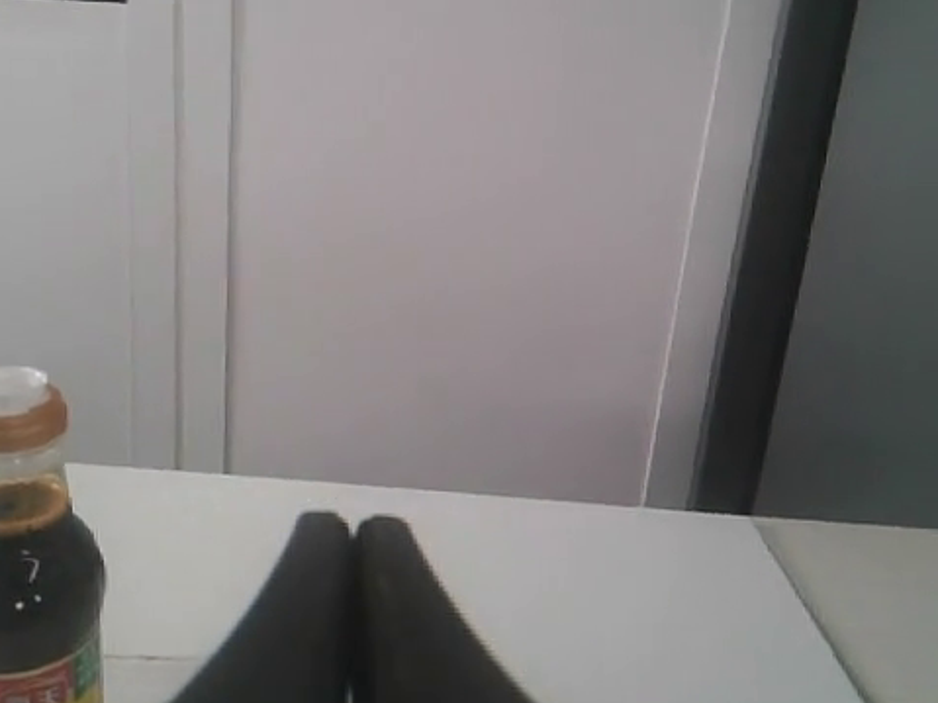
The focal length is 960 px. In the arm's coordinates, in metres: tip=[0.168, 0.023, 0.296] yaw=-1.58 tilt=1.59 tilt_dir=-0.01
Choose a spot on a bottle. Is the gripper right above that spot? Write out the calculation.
Bottle: at (16, 576)
Spot straight below the gripper: below the picture
Offset right in the picture ≈ -0.122 m
Offset up in the picture ≈ 0.205 m
Picture right, in the arm's axes = (cos(yaw), sin(yaw)) = (cos(-1.58), sin(-1.58)) = (-0.009, -1.000)
Picture up, in the arm's axes = (-sin(yaw), cos(yaw)) = (1.000, -0.009)
Move = offset right * picture right + offset up * picture up = -0.122 * (-0.009, -1.000) + 0.205 * (1.000, -0.009) = (0.206, 0.120) m
New position = tip + move = (0.168, 0.023) + (0.206, 0.120) = (0.374, 0.143) m
Distance to move = sqrt(0.206^2 + 0.120^2) = 0.238 m
Lined up (within 0.02 m)? 0.238 >= 0.02, so no
